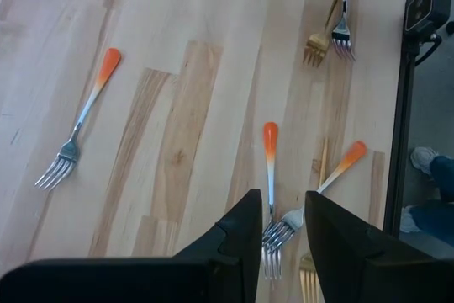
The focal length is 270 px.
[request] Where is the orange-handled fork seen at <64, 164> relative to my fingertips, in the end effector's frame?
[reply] 0.225 m left / 0.056 m down / 0.176 m forward
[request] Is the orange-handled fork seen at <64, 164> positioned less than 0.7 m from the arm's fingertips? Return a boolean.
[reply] True
